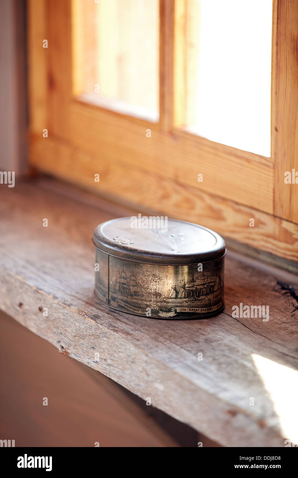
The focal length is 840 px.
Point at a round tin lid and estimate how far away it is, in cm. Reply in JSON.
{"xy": [158, 241], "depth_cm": 95.9}
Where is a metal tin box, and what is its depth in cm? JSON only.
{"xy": [159, 268], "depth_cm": 91.5}
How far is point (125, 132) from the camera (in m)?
1.250
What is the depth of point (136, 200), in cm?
126.2
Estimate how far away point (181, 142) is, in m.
1.153
